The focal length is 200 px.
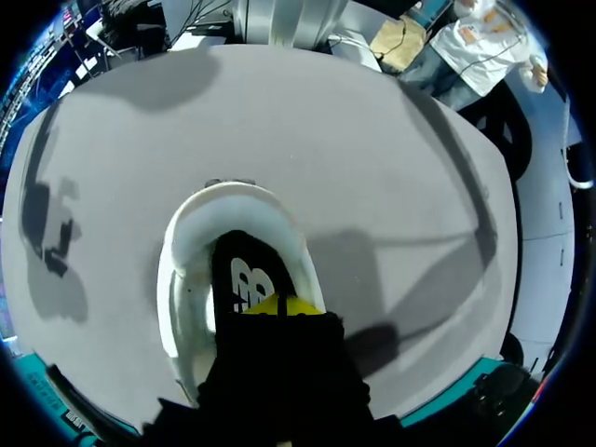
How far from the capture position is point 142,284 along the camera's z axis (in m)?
0.14

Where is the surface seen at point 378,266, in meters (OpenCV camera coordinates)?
(0.091, 0.046, 0.190)

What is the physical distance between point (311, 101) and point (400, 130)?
0.13m

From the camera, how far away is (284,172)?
18.4 centimetres

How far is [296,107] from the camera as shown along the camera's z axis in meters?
0.20

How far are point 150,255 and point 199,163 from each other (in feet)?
0.33

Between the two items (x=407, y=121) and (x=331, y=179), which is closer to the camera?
(x=331, y=179)

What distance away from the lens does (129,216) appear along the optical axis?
5.85 inches

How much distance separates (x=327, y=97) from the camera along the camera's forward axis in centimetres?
21.0

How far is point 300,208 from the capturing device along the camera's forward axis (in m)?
0.18

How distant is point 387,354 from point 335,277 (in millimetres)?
130

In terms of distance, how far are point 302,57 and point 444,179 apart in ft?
0.94

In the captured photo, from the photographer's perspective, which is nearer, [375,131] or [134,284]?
[134,284]

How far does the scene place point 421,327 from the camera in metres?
0.19

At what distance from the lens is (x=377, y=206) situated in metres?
0.20

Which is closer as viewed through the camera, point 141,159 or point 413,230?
point 141,159

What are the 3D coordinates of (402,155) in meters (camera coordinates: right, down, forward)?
(0.146, -0.089, 0.219)

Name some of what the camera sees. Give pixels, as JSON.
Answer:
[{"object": "white logo", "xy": [244, 274]}]
